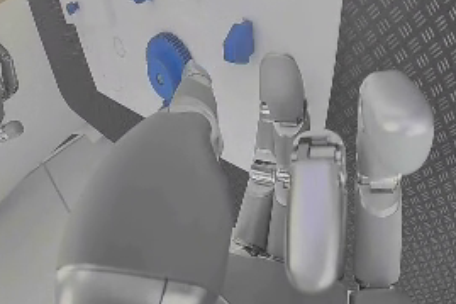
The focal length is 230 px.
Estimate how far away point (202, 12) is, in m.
0.162
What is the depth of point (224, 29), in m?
0.158
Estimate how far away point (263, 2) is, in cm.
13.2
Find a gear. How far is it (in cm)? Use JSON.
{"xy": [165, 61], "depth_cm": 18.7}
